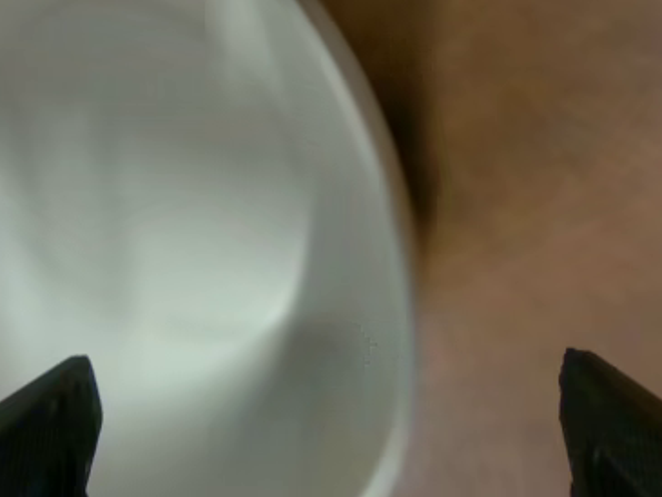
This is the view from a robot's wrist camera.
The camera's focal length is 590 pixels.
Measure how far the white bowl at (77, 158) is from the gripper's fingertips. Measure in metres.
about 0.121 m
